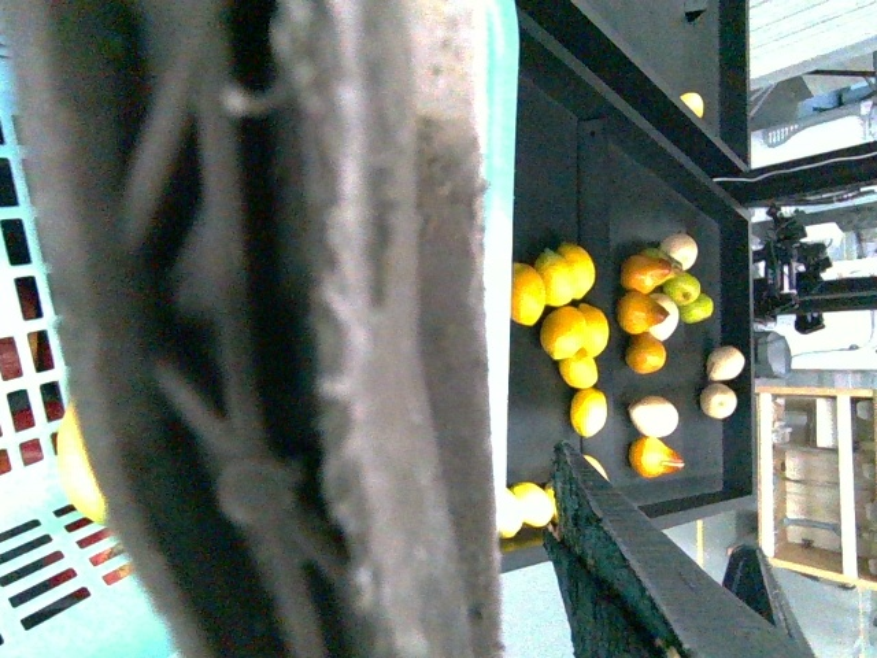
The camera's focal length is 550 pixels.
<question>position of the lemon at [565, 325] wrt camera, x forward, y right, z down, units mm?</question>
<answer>[803, 187, -15]</answer>
